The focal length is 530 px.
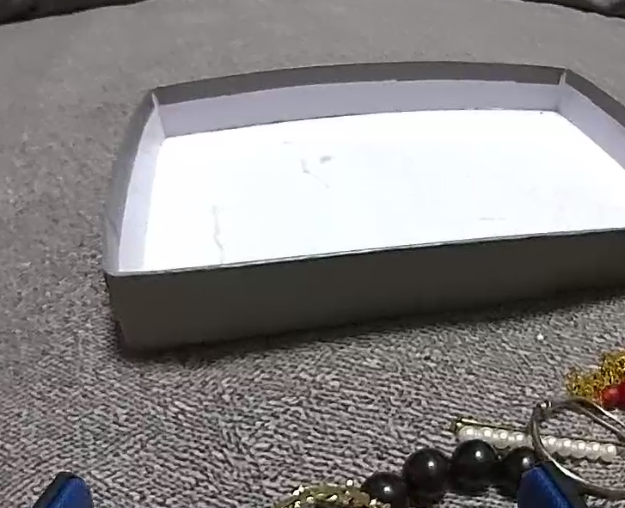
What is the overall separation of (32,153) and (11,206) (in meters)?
0.07

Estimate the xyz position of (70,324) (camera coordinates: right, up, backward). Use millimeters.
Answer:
(-93, -25, -188)

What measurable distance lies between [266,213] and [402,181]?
7.4 centimetres

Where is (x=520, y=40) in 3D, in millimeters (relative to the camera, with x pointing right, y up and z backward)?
(236, 252, -544)

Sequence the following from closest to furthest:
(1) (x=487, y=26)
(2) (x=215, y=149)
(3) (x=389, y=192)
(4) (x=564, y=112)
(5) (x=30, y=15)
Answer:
(3) (x=389, y=192), (2) (x=215, y=149), (4) (x=564, y=112), (1) (x=487, y=26), (5) (x=30, y=15)

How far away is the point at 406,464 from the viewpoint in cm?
13.7

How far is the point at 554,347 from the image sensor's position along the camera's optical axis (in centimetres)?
17.9

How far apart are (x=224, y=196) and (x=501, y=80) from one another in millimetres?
210

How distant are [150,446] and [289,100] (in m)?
0.23

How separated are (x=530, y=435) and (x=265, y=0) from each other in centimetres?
66.3

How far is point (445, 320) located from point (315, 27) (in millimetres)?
448

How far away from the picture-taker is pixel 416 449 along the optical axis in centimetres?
14.7

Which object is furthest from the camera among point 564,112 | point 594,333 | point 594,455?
point 564,112

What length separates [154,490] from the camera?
0.444ft

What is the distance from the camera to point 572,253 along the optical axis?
182 millimetres

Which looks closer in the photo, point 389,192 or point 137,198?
point 137,198

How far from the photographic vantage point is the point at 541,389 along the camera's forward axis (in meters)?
0.17

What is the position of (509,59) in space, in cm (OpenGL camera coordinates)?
(19.3, 19.8, -47.8)

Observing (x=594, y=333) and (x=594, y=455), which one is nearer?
(x=594, y=455)

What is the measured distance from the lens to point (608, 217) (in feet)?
0.82

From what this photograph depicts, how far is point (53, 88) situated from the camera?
415 mm

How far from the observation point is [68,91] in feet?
1.33

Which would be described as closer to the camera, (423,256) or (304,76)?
(423,256)
